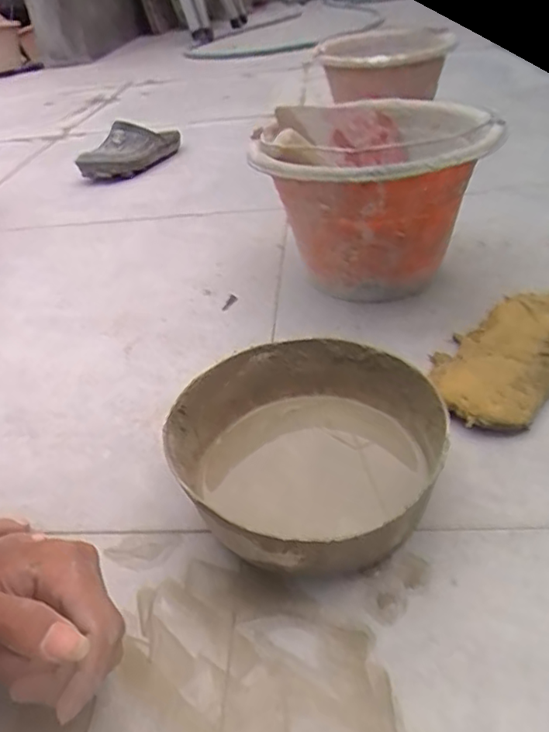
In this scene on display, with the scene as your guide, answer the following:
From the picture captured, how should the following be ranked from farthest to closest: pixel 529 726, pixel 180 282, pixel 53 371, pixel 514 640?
pixel 180 282, pixel 53 371, pixel 514 640, pixel 529 726

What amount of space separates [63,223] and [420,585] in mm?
787

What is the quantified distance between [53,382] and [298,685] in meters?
0.375

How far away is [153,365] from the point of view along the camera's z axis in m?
0.570

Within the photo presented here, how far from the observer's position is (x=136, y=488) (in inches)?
17.42

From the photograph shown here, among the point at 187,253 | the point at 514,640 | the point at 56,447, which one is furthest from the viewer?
the point at 187,253

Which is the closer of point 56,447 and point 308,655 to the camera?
point 308,655

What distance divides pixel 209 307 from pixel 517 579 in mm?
415

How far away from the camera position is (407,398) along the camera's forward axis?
0.430 meters

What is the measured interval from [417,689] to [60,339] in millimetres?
494

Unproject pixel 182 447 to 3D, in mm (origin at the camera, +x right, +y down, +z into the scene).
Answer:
(-64, 57, 404)

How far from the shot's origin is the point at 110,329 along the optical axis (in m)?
0.637

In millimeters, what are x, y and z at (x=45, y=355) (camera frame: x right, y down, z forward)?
(-241, -11, 608)

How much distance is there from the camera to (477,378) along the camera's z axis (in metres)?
0.468

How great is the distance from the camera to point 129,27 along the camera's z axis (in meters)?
2.320

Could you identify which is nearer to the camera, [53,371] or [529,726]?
[529,726]

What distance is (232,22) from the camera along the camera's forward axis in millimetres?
2123

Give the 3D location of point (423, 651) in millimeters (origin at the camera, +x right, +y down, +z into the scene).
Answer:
(84, 160, 323)

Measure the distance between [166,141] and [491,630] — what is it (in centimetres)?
97.8

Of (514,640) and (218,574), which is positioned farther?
(218,574)

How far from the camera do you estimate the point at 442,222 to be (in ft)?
1.859

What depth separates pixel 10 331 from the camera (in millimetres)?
662

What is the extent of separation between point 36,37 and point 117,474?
7.209ft
